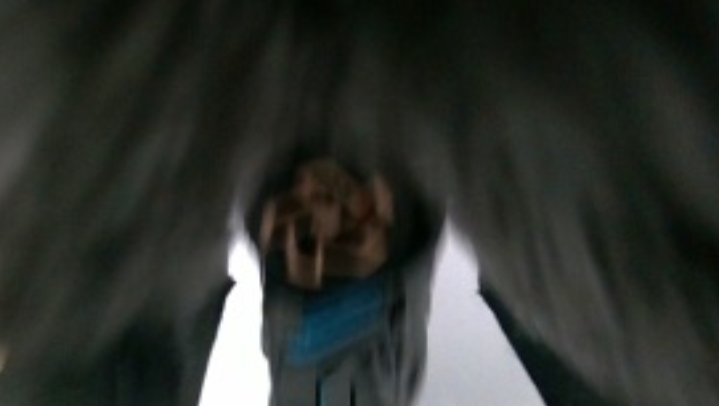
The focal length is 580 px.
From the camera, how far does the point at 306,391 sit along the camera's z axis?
7.9 centimetres

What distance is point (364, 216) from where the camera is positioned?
0.086 metres

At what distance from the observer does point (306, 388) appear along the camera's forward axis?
0.079 metres

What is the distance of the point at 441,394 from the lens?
0.190 metres

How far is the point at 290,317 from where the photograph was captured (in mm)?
82

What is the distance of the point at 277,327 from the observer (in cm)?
8.2

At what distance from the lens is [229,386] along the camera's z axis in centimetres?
18.7

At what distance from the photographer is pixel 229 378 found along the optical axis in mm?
189
